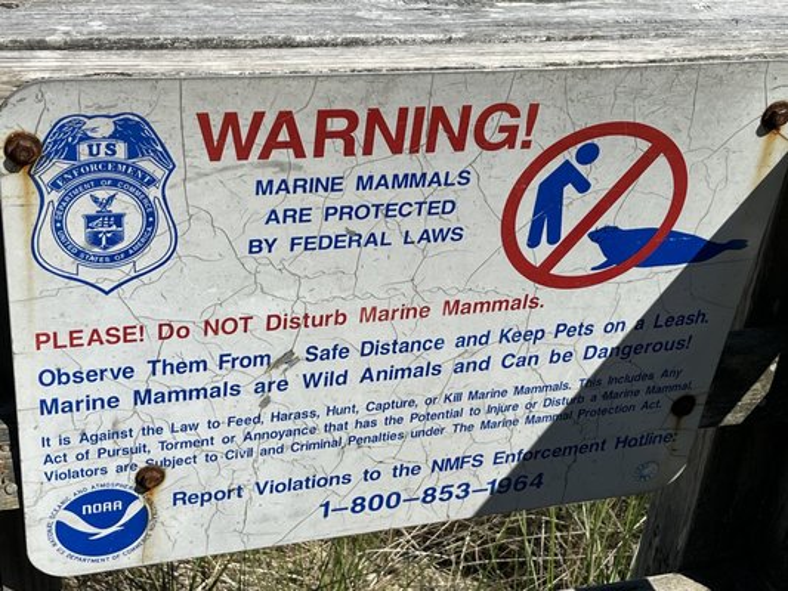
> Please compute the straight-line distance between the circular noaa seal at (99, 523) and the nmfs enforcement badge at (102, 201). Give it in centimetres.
Close to 21.2 cm.
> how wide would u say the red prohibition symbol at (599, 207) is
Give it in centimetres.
Around 12.0 cm across.
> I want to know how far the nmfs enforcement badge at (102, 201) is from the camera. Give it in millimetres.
The depth is 973 mm.
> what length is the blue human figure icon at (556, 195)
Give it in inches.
Around 2.8 in, longest side.
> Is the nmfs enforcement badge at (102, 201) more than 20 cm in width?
no
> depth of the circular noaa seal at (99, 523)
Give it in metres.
It's roughly 1.074 m from the lens.
